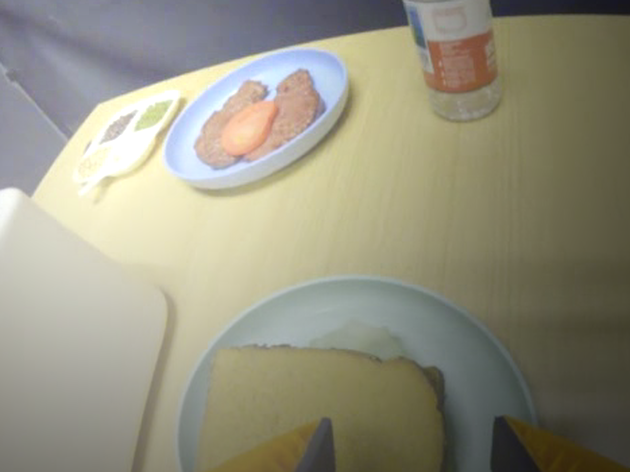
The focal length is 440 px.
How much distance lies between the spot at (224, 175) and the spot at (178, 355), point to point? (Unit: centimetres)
17 cm.
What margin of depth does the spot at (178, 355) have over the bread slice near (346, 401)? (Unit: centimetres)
12 cm.
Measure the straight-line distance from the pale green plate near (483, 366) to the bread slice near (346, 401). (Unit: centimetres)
7 cm.
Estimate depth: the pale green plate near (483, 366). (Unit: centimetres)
20 cm.
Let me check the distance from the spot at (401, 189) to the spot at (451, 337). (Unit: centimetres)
14 cm.
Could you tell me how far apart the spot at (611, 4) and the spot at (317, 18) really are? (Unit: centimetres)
44 cm.
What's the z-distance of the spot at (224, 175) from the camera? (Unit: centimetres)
36 cm.
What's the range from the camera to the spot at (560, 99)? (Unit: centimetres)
31 cm.
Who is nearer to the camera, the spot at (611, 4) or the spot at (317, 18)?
The spot at (611, 4).
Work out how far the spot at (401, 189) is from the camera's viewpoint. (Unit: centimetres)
32 cm.
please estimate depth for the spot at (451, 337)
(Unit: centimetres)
21 cm.
